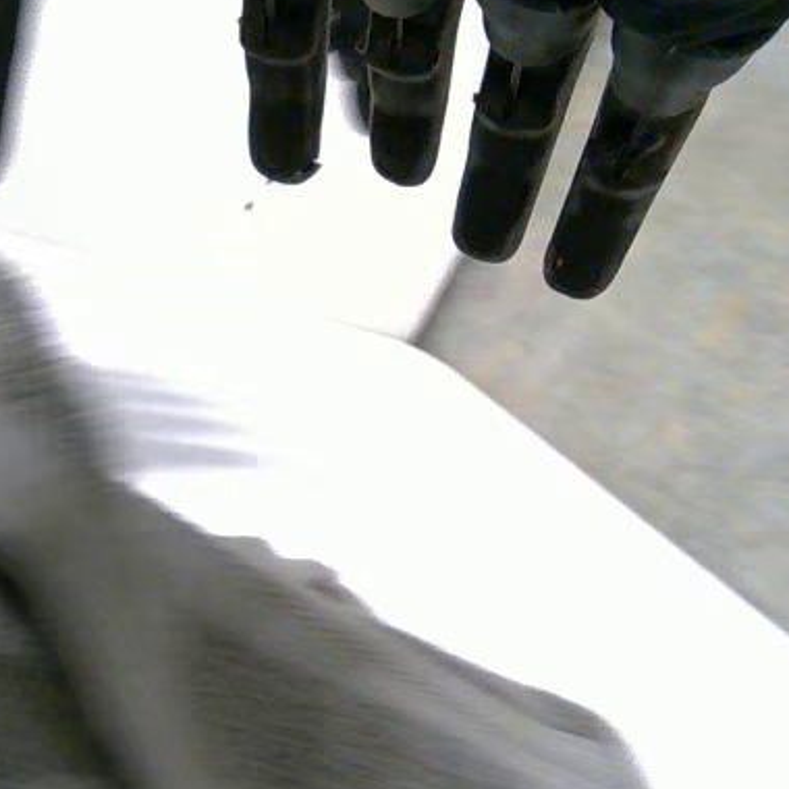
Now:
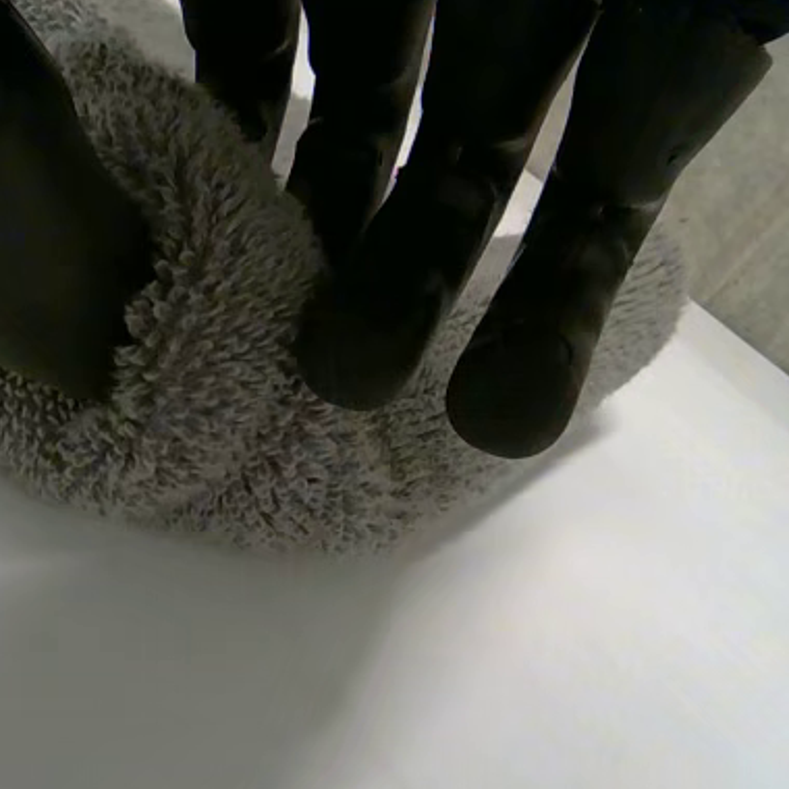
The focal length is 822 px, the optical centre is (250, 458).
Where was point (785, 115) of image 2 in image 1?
out of view
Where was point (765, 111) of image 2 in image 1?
out of view
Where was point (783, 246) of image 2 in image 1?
out of view
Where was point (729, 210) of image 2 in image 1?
out of view
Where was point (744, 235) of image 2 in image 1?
out of view
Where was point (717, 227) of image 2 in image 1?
out of view
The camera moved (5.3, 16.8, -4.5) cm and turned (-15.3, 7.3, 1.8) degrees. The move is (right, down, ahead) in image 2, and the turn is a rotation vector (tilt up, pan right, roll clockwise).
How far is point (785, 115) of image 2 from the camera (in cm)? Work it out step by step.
Match in image 1: out of view, so can't triangulate
Depth by eye ≈ 53.4 cm
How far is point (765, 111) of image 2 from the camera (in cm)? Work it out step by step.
Match in image 1: out of view, so can't triangulate
Depth by eye ≈ 54.1 cm
